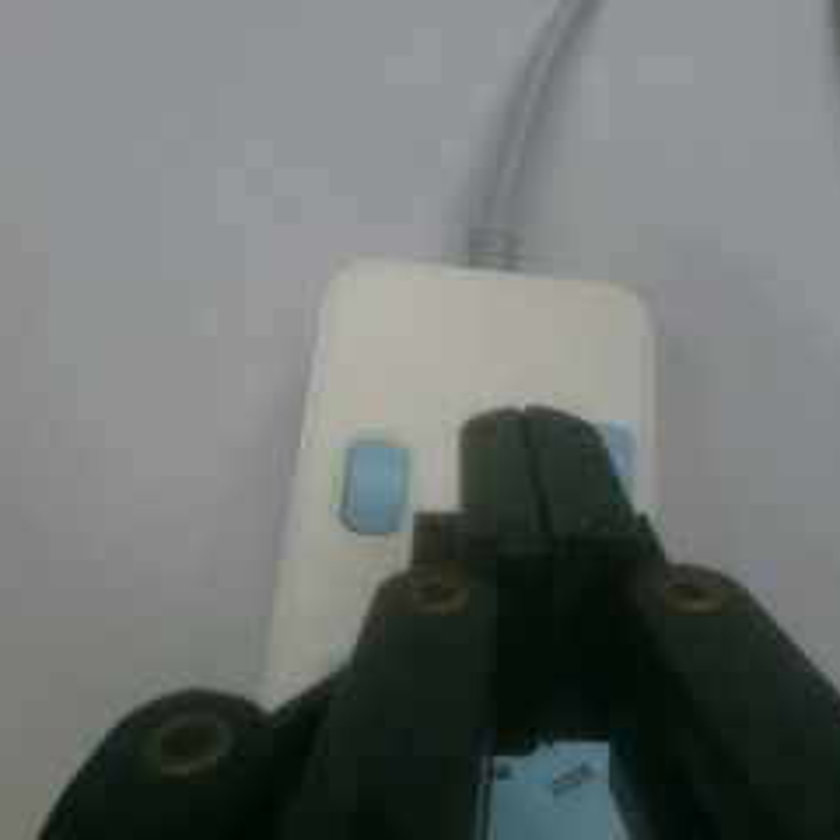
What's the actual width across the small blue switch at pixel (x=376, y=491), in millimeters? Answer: 11 mm, roughly.
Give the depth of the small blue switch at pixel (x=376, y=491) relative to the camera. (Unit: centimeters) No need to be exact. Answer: Depth: 15 cm.
